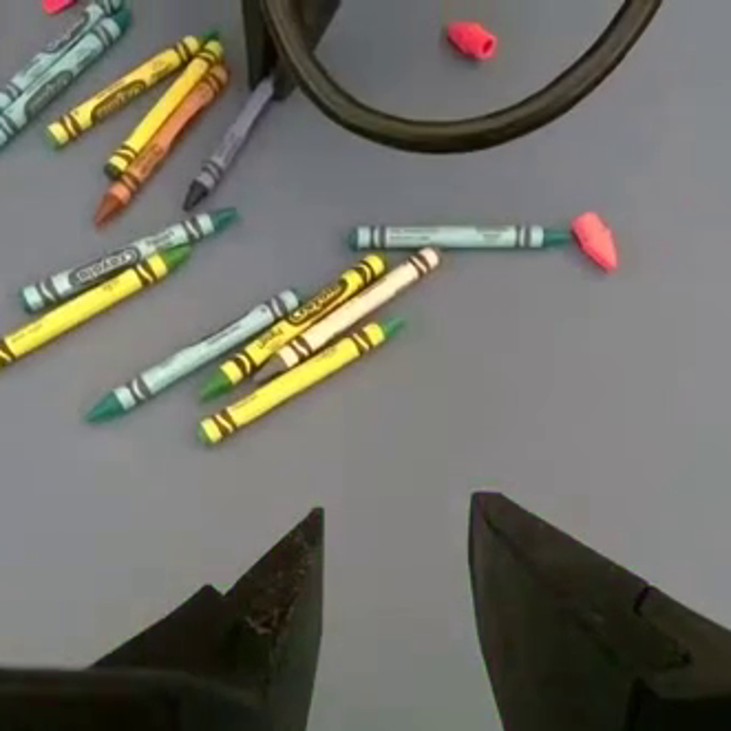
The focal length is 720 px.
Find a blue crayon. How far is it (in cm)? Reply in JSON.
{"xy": [197, 354], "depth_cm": 26.8}
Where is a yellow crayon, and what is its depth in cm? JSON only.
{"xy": [367, 338], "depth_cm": 27.2}
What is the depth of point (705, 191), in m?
0.315
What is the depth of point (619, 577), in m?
0.077
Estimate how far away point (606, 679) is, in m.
0.064
